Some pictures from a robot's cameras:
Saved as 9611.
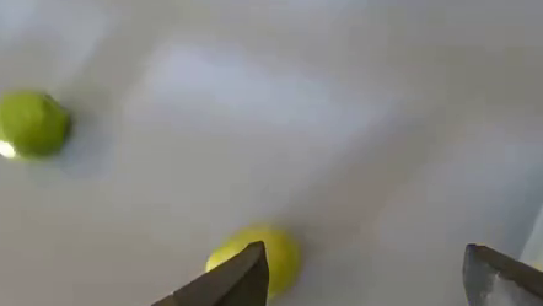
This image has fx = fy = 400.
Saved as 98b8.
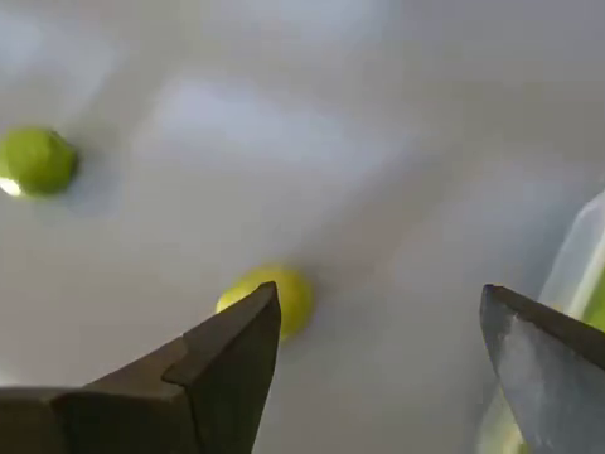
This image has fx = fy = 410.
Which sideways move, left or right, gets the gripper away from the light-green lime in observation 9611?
Right
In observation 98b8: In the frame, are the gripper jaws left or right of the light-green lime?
Right
